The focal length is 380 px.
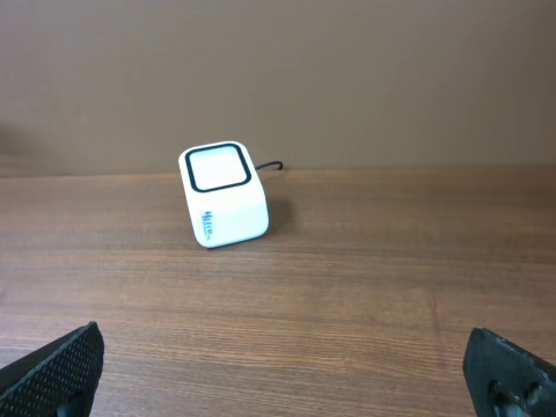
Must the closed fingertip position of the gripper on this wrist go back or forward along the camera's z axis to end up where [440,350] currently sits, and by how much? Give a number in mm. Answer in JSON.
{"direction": "forward", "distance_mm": 194}

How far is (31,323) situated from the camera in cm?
36.2

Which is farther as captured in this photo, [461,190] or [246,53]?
[246,53]

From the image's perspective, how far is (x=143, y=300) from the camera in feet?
1.234

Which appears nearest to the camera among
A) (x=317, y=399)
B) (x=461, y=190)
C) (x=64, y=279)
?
(x=317, y=399)

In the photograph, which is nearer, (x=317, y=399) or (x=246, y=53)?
(x=317, y=399)

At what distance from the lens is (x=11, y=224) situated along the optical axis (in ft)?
1.816

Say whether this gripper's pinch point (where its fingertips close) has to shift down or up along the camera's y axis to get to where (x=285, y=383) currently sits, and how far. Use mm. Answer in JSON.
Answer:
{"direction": "down", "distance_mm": 96}

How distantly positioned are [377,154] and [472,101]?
0.152 metres

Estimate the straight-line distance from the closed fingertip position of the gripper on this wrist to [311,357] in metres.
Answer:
0.220

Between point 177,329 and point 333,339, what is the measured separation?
0.451 feet

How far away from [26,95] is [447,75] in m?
0.676

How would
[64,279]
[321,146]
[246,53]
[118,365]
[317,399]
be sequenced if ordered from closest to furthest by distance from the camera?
[317,399]
[118,365]
[64,279]
[246,53]
[321,146]

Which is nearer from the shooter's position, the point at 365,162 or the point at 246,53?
the point at 246,53

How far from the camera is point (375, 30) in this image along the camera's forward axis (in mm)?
503

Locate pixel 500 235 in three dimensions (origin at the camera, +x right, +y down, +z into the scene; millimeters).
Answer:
(248, 30, 411)

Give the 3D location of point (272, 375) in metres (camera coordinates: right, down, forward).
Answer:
(-0.004, 0.127, 0.286)

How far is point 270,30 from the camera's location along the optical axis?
1.724 ft

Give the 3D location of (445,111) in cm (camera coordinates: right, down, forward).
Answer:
(24.6, -14.2, 54.3)

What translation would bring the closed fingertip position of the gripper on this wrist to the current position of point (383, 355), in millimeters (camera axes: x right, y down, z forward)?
(82, 80, 196)

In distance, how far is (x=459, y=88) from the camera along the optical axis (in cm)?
52.4

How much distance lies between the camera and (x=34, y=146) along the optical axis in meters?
0.689

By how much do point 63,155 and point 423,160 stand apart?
0.631 meters

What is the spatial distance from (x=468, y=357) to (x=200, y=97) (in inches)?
22.35

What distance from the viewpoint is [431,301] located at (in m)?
0.335

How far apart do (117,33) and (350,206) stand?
0.430 meters

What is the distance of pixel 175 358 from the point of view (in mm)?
309
